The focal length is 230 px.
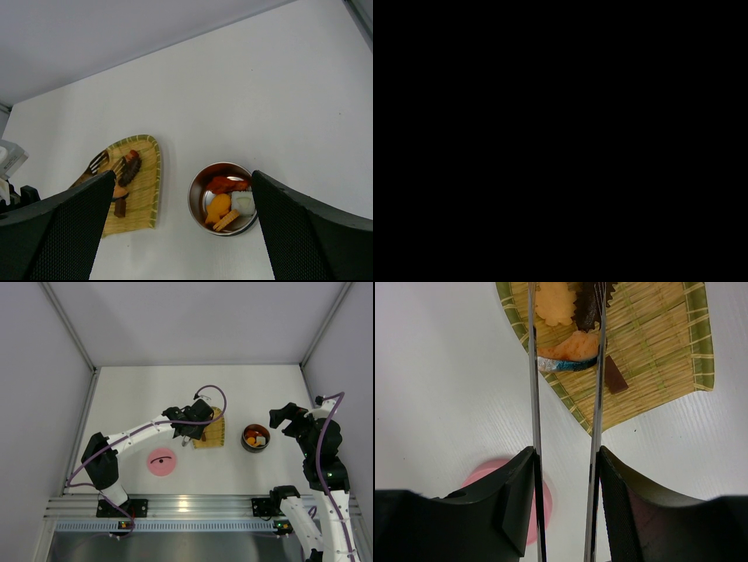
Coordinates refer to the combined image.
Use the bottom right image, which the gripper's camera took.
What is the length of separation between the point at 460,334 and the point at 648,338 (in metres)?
0.20

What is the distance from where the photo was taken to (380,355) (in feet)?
0.89

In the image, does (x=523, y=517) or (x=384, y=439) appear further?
(x=384, y=439)

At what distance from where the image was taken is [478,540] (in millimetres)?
61

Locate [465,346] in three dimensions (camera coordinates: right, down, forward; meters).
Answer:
(-0.113, -0.086, 0.258)

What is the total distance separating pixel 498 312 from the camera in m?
0.24

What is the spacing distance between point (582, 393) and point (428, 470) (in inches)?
9.32

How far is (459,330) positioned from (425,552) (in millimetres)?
264

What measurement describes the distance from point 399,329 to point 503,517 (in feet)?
0.94

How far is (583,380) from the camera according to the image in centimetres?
23.3

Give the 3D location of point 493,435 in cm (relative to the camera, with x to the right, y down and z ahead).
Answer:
(-8.8, 1.6, 28.3)

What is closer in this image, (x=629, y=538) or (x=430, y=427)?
(x=629, y=538)

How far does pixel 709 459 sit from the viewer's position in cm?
26.4

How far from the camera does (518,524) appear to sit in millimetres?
98

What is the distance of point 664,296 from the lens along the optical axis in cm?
20.8

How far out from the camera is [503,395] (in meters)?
0.27
